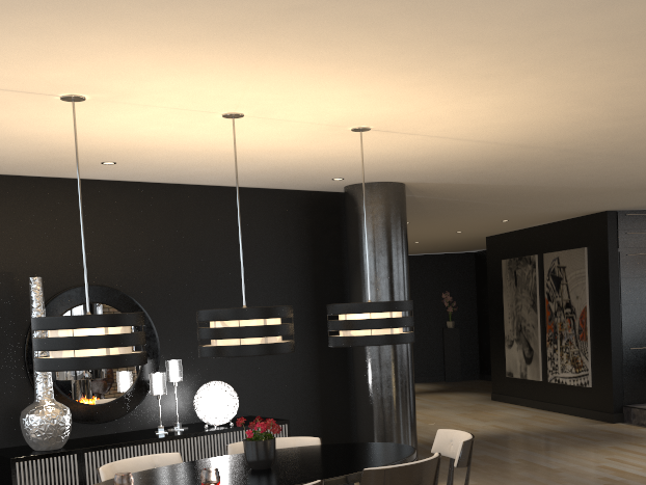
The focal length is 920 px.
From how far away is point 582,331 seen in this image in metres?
12.2

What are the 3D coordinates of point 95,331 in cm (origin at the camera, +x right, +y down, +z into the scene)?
(-108, 43, 441)

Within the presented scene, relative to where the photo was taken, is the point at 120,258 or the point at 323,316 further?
the point at 323,316

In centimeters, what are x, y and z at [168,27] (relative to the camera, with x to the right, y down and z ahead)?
(-58, -80, 365)

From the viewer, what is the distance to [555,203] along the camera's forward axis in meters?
10.5

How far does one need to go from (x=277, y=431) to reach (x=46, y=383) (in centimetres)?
217

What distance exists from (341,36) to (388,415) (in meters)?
4.76

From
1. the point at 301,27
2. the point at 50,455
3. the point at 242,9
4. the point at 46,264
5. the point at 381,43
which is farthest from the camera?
the point at 46,264

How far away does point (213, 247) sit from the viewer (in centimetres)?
783

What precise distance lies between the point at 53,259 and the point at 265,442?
2.78 m

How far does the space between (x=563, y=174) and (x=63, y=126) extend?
15.1 feet

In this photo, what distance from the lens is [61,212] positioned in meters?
7.09

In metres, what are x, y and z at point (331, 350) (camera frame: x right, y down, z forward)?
(0.08, 1.00, 8.46)

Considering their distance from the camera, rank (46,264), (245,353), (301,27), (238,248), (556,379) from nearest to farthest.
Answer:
1. (301,27)
2. (245,353)
3. (46,264)
4. (238,248)
5. (556,379)

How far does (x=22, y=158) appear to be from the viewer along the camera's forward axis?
20.6 feet

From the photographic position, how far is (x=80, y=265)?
23.4 feet

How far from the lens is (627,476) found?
8.00 m

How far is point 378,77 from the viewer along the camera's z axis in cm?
452

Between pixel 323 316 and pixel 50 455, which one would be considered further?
pixel 323 316

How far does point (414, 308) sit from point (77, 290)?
514 inches

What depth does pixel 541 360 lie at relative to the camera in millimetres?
13385

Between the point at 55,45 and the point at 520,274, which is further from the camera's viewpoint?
the point at 520,274

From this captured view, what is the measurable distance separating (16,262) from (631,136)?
14.7 ft
